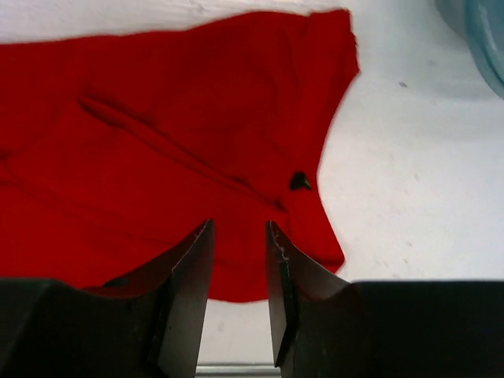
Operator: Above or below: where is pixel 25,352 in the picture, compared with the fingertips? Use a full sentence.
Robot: In the picture, pixel 25,352 is below the fingertips.
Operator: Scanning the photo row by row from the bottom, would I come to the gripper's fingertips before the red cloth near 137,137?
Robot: Yes.
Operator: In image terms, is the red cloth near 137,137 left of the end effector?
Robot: Yes
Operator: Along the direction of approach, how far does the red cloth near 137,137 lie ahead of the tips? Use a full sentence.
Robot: Ignoring sideways offset, the red cloth near 137,137 is ahead of the fingertips along the approach axis by 0.08 meters.
